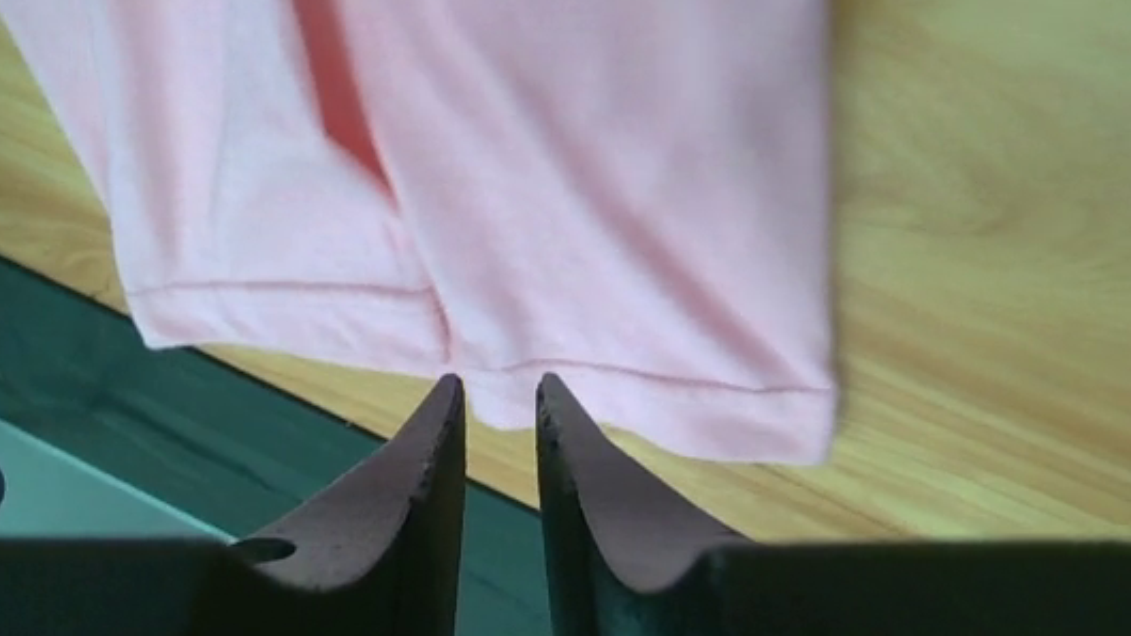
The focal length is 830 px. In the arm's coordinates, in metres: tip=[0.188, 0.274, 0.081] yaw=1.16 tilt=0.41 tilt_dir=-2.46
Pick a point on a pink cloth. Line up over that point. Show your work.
Pink cloth: pixel (427, 71)
Spot straight below the gripper: (603, 206)
Error right in the picture ≈ -0.044 m
Error up in the picture ≈ 0.028 m
Picture right, in the arm's axes = (cos(yaw), sin(yaw)) = (cos(1.16), sin(1.16)) = (0.399, 0.917)
Picture up, in the arm's axes = (-sin(yaw), cos(yaw)) = (-0.917, 0.399)
Move = error right × picture right + error up × picture up = -0.044 × (0.399, 0.917) + 0.028 × (-0.917, 0.399) = (-0.043, -0.029) m
Target = tip + move = (0.188, 0.274) + (-0.043, -0.029) = (0.145, 0.245) m
Distance to move = √((-0.043)² + (-0.029)²) = 0.052 m
Lined up to begin with (within 0.02 m)? 0.052 ≥ 0.02, so no
